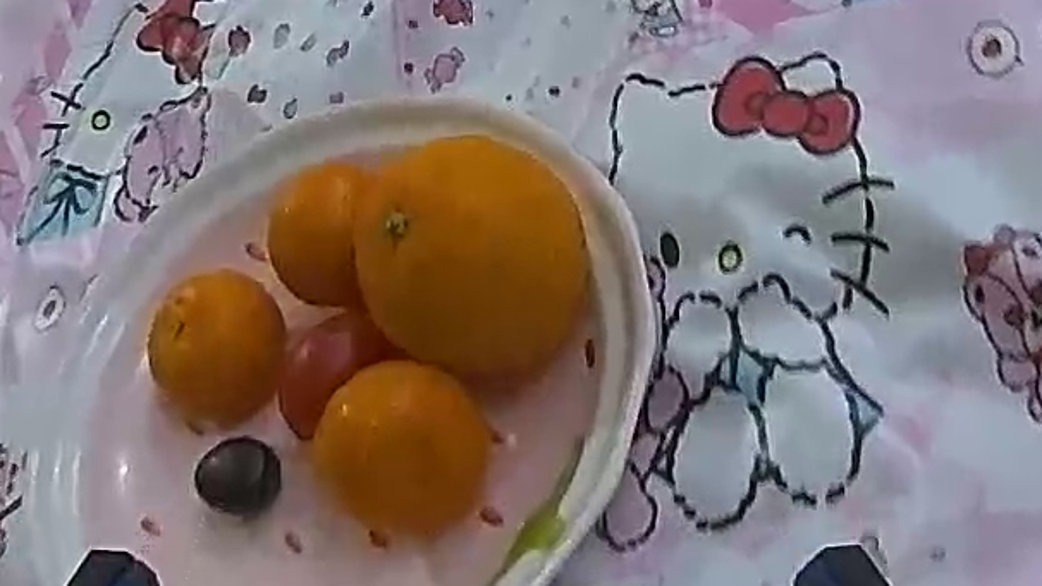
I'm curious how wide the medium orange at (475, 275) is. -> Close to 5.9 centimeters.
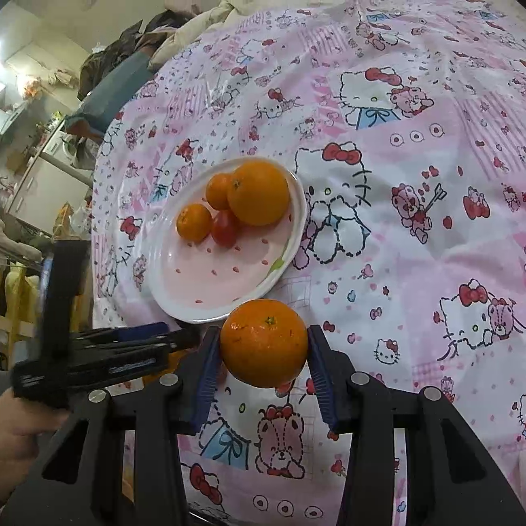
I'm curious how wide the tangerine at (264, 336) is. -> Close to 3.9 centimeters.
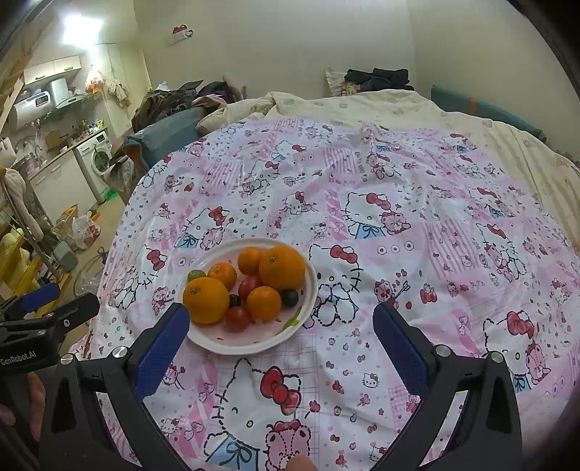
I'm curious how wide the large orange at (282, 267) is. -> Close to 6.1 centimeters.
